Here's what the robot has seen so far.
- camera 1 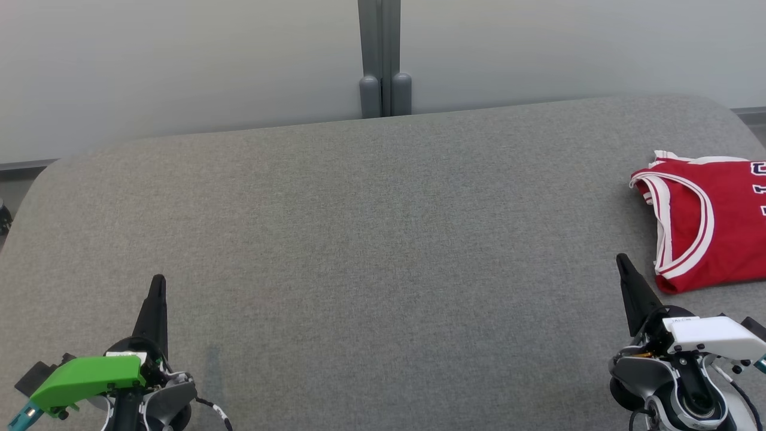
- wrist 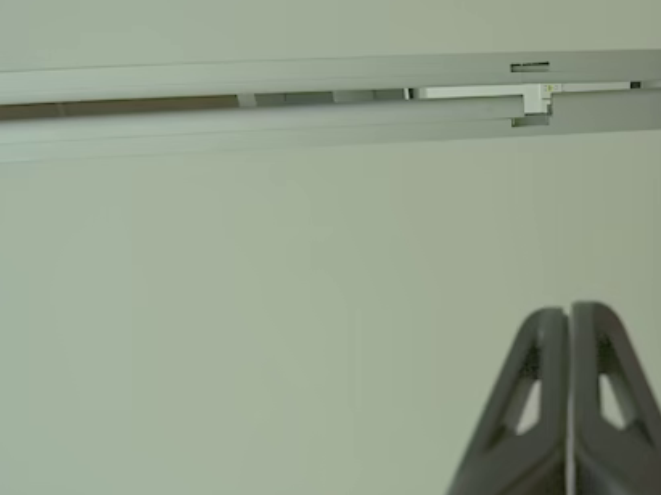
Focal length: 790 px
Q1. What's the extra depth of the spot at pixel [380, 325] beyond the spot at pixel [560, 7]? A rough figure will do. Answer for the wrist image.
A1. Roughly 0.21 meters.

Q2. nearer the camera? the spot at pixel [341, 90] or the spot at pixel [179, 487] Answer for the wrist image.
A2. The spot at pixel [341, 90] is the nearer one.

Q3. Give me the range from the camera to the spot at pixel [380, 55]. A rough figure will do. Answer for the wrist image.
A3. Its depth is about 0.72 meters.

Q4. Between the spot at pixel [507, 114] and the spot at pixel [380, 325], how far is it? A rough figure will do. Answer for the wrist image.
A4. 0.28 meters or so.

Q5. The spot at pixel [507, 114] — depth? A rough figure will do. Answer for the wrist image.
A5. About 0.72 meters.

